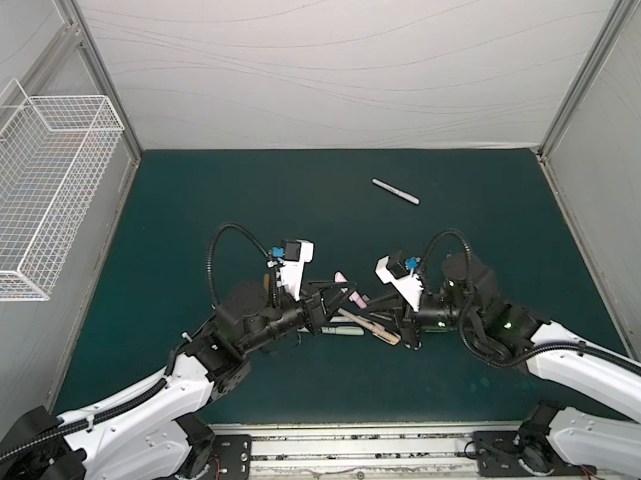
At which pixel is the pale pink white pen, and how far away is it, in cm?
(397, 190), 115.0 cm
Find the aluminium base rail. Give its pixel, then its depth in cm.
(299, 459), 76.3 cm
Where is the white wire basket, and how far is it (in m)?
(9, 202), 0.713 m
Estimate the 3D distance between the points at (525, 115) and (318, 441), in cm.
96.0
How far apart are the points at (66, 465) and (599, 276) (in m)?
1.11
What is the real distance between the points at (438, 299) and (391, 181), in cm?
52.6
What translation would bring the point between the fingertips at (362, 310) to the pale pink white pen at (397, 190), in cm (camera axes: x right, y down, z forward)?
12.7, -20.8, 40.0
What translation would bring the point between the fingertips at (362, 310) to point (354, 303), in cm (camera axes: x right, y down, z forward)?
-1.4, -1.6, -1.5
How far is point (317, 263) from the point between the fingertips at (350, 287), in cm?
9.1
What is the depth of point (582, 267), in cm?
101.9
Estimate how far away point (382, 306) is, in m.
0.71
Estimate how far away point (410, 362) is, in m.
0.87
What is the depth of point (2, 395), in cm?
74.3
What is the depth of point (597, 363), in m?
0.51
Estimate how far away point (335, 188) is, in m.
1.18
